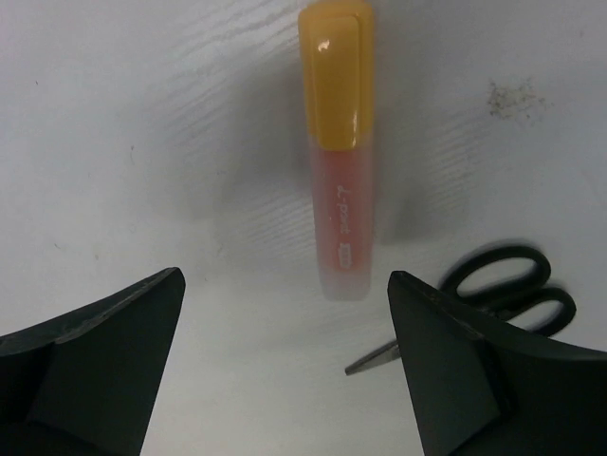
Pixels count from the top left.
Is the scissors on the gripper's line, within 4 centimetres? Reply YES or NO.
NO.
Is the orange-capped highlighter on the gripper's line, within 2 centimetres? Reply YES or NO.
NO.
Would the hand remain short of the orange-capped highlighter following a 4 centimetres forward move along its axis? Reply YES or NO.
NO.
